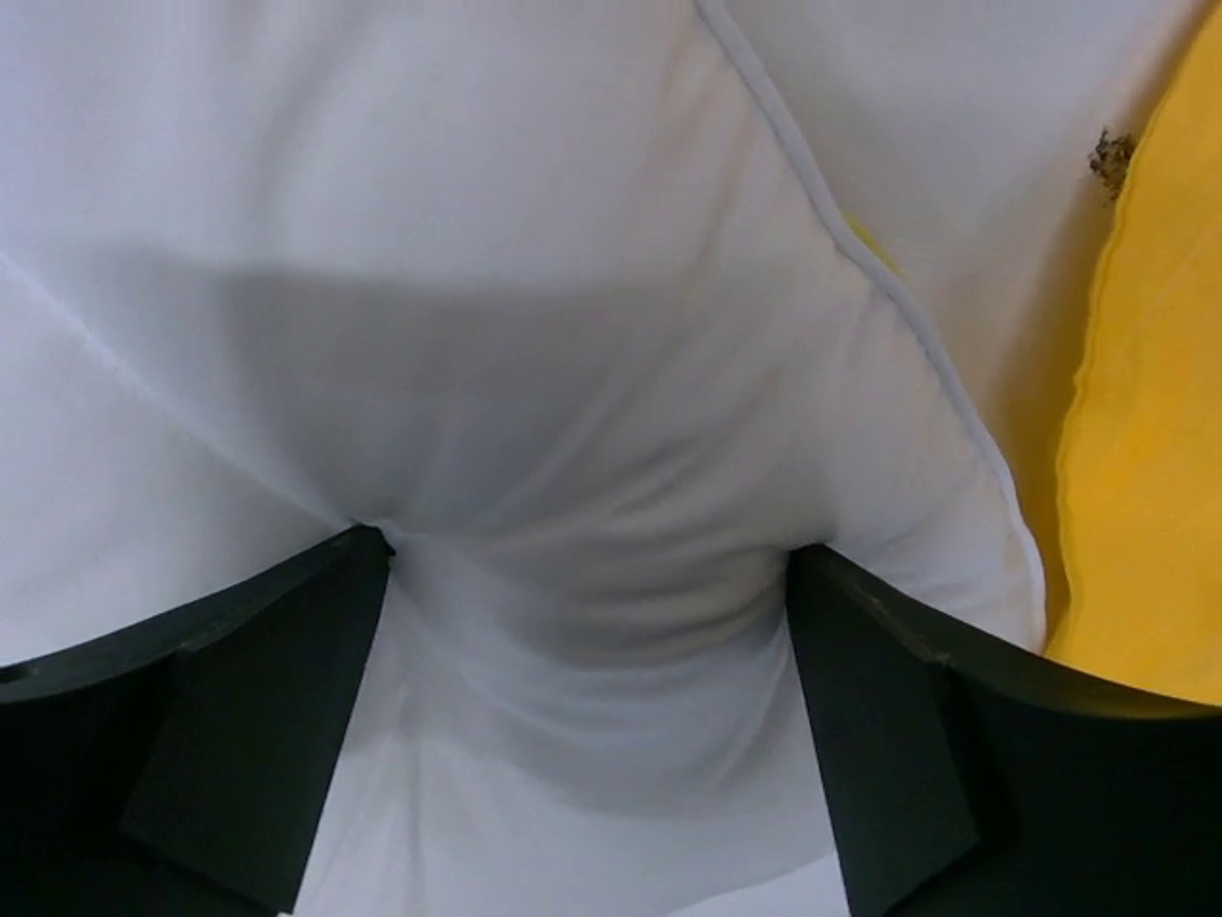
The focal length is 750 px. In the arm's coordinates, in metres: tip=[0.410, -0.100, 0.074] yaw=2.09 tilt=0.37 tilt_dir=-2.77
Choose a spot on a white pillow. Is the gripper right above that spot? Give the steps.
White pillow: pixel (485, 277)
Where the gripper would land: (580, 549)
Offset right in the image ≈ -0.014 m
Offset up in the image ≈ 0.055 m
Image right, in the arm's axes = (cos(yaw), sin(yaw)) = (cos(2.09), sin(2.09)) = (-0.496, 0.868)
Image up, in the arm's axes = (-sin(yaw), cos(yaw)) = (-0.868, -0.496)
Move = offset right · image right + offset up · image up = -0.014 · (-0.496, 0.868) + 0.055 · (-0.868, -0.496) = (-0.041, -0.039) m
New position = tip + move = (0.410, -0.100) + (-0.041, -0.039) = (0.369, -0.139) m
Distance to move = √((-0.041)² + (-0.039)²) = 0.057 m
Lined up (within 0.02 m)? 0.057 ≥ 0.02, so no
